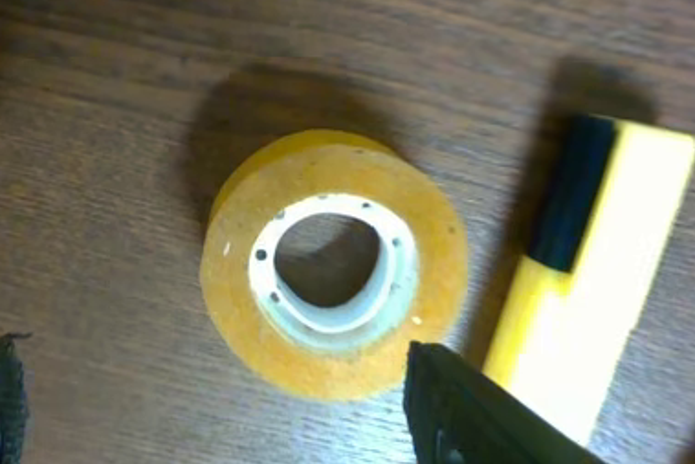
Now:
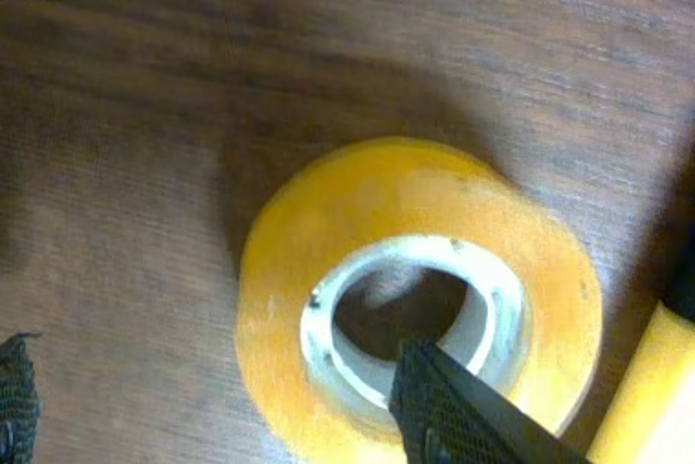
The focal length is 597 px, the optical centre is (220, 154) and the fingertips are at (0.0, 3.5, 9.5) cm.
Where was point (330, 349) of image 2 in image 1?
[275, 290]
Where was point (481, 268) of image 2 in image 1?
[382, 220]
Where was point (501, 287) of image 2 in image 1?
[399, 235]
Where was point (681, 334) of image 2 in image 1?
[536, 273]
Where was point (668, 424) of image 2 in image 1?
[528, 339]
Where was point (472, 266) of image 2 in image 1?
[375, 219]
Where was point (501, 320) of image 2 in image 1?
[399, 259]
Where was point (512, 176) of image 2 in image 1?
[409, 158]
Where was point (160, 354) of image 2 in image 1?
[144, 308]
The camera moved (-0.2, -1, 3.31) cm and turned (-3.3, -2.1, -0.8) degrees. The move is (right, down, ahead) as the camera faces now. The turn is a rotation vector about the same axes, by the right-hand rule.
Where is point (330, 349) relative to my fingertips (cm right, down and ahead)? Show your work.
Same point in image 1: (275, 290)
Lens distortion: small
Corrected for the turn = (275, 290) rotated by (3.3, 2.1, 0.8) degrees = (295, 256)
Shift in y = 256 - 349 = -93 px
Pixels from centre = 256 - 154 = 102 px
Depth = (focal length · move down - pixels from centre · move ahead) / shift = (597 · (-1) - 102 · 3.31) / (-93) = (-597 - 337.62) / (-93) = -934.62 / (-93) = 10.0 cm
Right of the camera = (x - centre x) · depth / focal length = (330 - 220) · 10.0 / 597 = 1.8 cm
Down from the camera = (y - centre y) · depth / focal length = (349 - 154) · 10.0 / 597 = 3.3 cm
Offset = (right, down, depth) - fingertips = (1.8, 3.3, 10.0) - (0.0, 3.5, 9.5) = (1.8, -0.2, 0.5) cm
Between the fingers? maybe
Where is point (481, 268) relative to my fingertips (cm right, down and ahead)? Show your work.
Same point in image 1: (382, 220)
Lens distortion: small
Corrected for the turn = (382, 220) rotated by (3.3, 2.1, 0.8) degrees = (404, 188)
Shift in y = 188 - 268 = -80 px
Pixels from centre = 188 - 154 = 34 px
Depth = (focal length · move down - pixels from centre · move ahead) / shift = (597 · (-1) - 34 · 3.31) / (-80) = (-597 - 112.54) / (-80) = -709.54 / (-80) = 8.9 cm
Right of the camera = (x - centre x) · depth / focal length = (481 - 220) · 8.9 / 597 = 3.9 cm
Down from the camera = (y - centre y) · depth / focal length = (268 - 154) · 8.9 / 597 = 1.7 cm
Offset = (right, down, depth) - fingertips = (3.9, 1.7, 8.9) - (0.0, 3.5, 9.5) = (3.9, -1.8, -0.6) cm
Between the fingers? no
